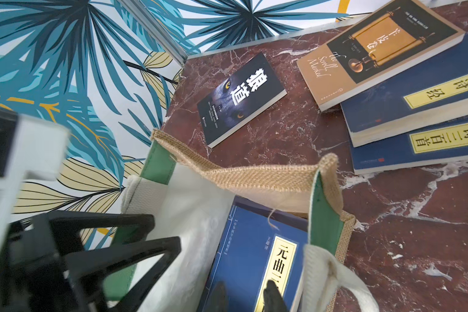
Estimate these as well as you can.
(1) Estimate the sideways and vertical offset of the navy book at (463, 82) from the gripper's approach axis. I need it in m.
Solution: Move the gripper 0.288 m to the right and 0.068 m up.
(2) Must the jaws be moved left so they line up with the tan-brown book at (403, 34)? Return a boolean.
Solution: false
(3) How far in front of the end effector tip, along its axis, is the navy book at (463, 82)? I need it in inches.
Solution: About 9.1 in.
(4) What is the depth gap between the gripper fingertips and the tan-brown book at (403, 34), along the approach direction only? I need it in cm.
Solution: About 33.8 cm along the axis.
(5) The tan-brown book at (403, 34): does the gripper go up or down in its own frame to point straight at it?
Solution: You'd move up.
